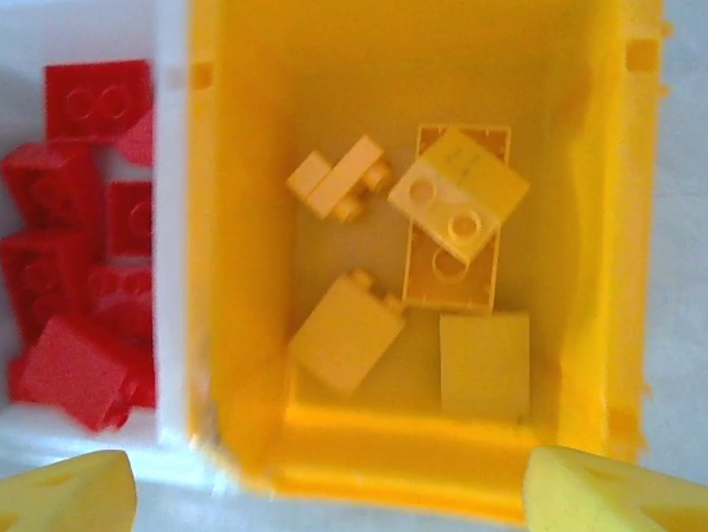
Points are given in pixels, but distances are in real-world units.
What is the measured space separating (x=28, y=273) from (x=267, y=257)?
10.4 centimetres

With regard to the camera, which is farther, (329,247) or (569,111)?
(329,247)

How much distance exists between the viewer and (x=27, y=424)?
0.208 m

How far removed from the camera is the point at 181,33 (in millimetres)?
147

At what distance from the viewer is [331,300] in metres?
0.204

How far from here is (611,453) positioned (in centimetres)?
13.5

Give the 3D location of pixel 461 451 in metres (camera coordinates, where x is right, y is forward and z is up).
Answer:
(0.039, 0.195, -0.068)

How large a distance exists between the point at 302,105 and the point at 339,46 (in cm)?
3.1

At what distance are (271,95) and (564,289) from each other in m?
0.117

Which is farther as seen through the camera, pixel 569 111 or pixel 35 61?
pixel 35 61

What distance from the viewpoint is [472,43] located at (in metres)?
0.185

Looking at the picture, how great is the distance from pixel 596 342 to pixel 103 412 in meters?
0.171

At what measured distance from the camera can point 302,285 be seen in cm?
21.8

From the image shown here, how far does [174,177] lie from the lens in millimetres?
149

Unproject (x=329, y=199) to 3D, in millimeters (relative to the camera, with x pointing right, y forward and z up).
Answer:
(-9, 185, 23)

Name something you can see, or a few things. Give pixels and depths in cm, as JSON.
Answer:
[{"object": "yellow container", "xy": [406, 471], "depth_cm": 18.5}, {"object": "white container", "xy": [28, 12], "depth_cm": 16.2}]

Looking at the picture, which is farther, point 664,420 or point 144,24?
point 664,420

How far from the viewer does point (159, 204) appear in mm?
151
